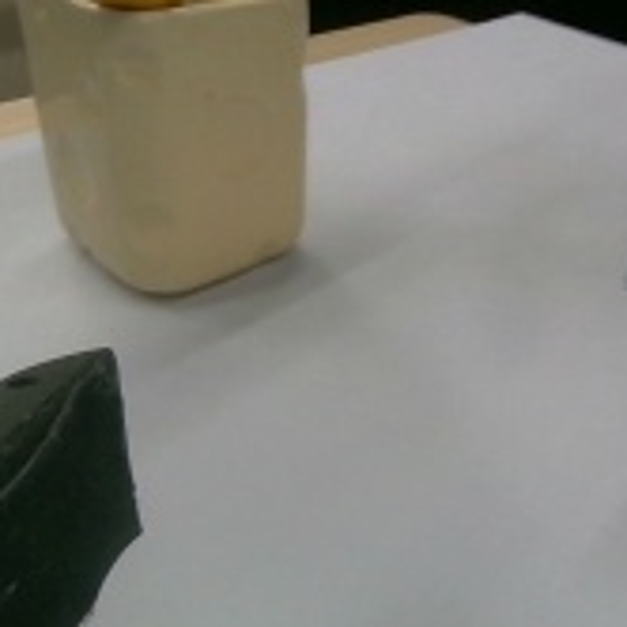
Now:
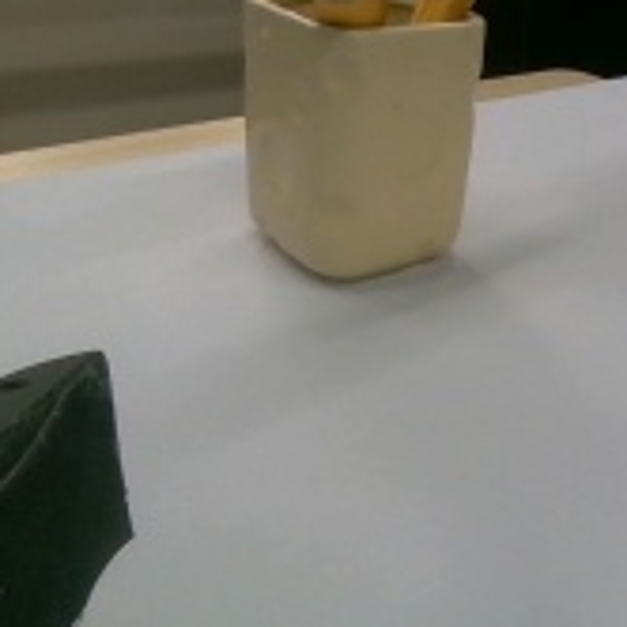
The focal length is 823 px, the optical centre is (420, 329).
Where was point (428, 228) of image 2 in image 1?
[264, 229]
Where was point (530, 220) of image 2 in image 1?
[386, 201]
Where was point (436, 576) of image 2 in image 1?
out of view
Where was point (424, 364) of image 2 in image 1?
[266, 394]
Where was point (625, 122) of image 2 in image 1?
[487, 75]
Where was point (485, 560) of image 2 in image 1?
out of view
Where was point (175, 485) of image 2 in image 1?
out of view
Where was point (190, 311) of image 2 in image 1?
out of view
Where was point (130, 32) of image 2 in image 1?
out of view
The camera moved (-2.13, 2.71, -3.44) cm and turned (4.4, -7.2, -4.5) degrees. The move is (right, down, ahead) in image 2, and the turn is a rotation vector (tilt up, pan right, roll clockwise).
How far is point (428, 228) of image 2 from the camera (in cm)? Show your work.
Match in image 1: (264, 229)
Lens distortion: small
Corrected for the turn = (264, 229) rotated by (-4.4, 7.2, 4.5) degrees = (375, 286)
Shift in y = 286 − 228 = 58 px
Pixels from centre = 286 − 329 = -43 px
Depth = (focal length × move down − pixels from centre × move ahead) / shift = (823 × 2.71 − (-43) × (-3.44)) / 58 = (2230.33 − 147.92) / 58 = 2082.41 / 58 = 35.9 cm
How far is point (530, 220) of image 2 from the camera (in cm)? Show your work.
Match in image 1: (386, 201)
Lens distortion: small
Corrected for the turn = (386, 201) rotated by (-4.4, 7.2, 4.5) degrees = (497, 267)
Shift in y = 267 − 220 = 47 px
Pixels from centre = 267 − 329 = -62 px
Depth = (focal length × move down − pixels from centre × move ahead) / shift = (823 × 2.71 − (-62) × (-3.44)) / 47 = (2230.33 − 213.28) / 47 = 2017.05 / 47 = 42.9 cm
